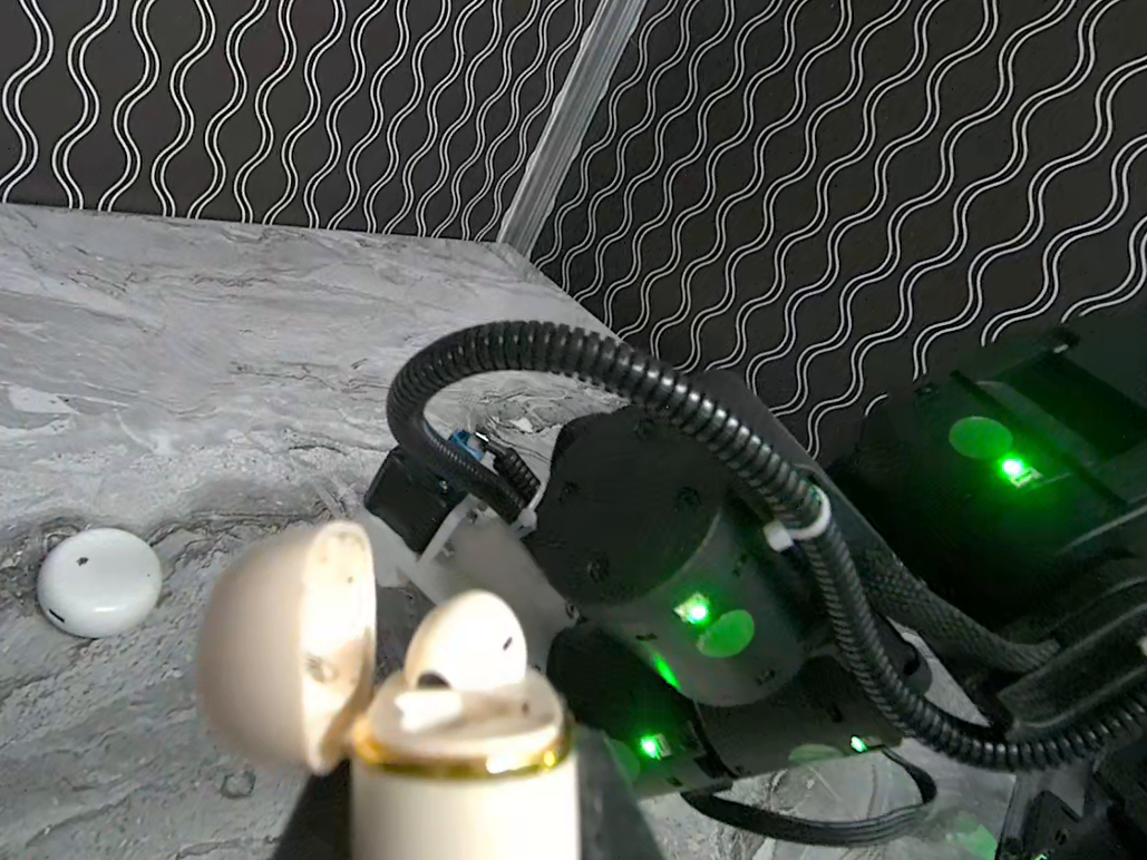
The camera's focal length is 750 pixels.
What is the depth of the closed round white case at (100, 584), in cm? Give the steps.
True size ≈ 4.6 cm
Edge pixels: (100, 527), (100, 638)
Apparent size = 638 - 527 = 111 px
Depth = focal length * true size / apparent size = 750 * 4.6 / 111 = 31.1 cm
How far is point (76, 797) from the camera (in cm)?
27.1
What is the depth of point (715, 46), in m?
0.88
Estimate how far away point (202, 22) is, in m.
0.64
